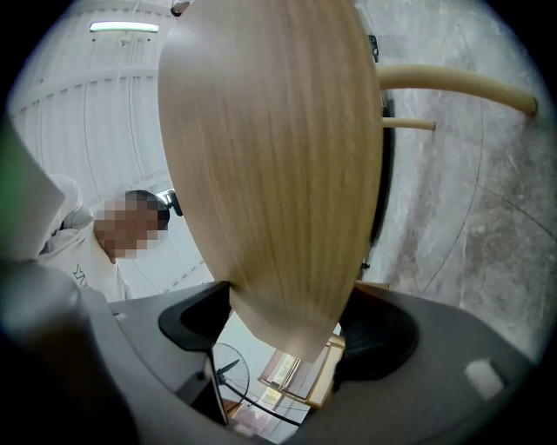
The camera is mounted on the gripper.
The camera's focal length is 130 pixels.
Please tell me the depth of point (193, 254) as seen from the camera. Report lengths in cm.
237
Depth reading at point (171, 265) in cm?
194
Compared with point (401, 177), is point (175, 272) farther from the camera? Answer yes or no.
Yes.
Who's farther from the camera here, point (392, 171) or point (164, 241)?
point (164, 241)
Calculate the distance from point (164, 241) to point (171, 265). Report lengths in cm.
48
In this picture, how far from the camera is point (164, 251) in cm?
184
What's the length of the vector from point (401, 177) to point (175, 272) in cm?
338
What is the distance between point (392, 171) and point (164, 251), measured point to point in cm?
323
